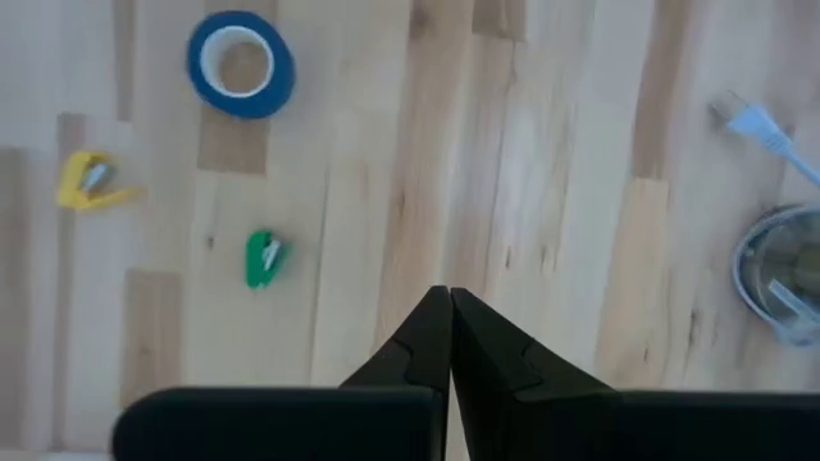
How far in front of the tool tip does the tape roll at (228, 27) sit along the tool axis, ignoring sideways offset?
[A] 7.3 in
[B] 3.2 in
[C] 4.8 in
[A] 7.3 in
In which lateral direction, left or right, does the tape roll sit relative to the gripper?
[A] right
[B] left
[B] left
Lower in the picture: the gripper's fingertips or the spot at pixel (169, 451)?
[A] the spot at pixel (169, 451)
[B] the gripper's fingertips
[A] the spot at pixel (169, 451)
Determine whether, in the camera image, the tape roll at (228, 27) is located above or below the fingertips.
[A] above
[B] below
[A] above
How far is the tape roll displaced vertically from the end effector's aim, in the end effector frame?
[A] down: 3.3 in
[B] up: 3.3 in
[B] up: 3.3 in
